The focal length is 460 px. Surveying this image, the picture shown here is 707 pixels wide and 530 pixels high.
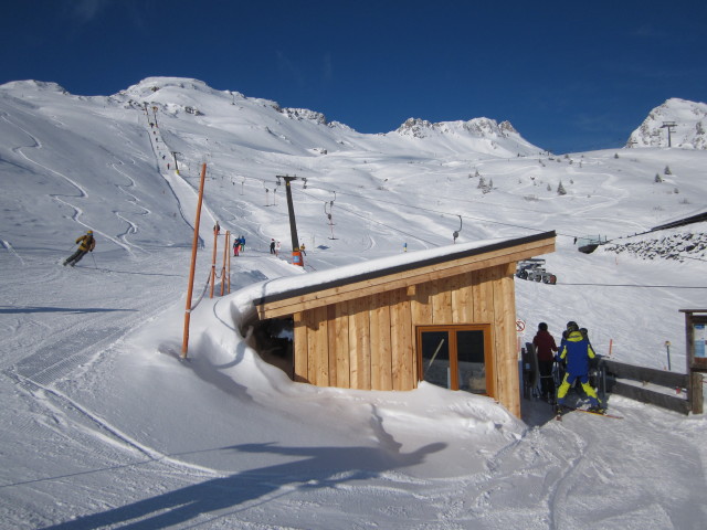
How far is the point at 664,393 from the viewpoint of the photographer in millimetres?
7465

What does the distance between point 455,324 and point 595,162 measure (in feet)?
223

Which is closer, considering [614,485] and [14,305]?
[614,485]

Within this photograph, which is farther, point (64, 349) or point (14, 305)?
point (14, 305)

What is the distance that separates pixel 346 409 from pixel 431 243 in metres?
28.7

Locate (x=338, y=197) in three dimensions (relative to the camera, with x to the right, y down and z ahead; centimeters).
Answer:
(-165, -753, 5122)

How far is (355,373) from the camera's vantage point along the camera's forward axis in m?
6.93

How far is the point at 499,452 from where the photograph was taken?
17.5 feet

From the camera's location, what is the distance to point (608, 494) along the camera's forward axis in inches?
177

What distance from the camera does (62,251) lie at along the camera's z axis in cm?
1736

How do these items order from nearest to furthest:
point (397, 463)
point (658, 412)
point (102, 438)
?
point (102, 438) → point (397, 463) → point (658, 412)

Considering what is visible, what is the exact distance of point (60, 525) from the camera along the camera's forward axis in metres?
2.63

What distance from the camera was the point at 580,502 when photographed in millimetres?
4234

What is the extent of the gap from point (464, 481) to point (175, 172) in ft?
182

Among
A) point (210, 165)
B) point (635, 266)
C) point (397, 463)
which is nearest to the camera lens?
point (397, 463)

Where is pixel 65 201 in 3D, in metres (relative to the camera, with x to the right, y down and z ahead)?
(-17.48, -3.86, 28.08)

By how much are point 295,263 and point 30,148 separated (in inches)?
1305

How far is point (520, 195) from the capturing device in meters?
52.7

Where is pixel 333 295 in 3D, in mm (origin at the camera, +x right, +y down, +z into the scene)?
(-295, 438, 6664)

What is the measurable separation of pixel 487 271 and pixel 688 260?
77.7 feet

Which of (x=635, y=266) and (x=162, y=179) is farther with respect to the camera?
(x=162, y=179)

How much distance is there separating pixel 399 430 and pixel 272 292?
8.69 feet

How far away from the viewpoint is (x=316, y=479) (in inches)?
152
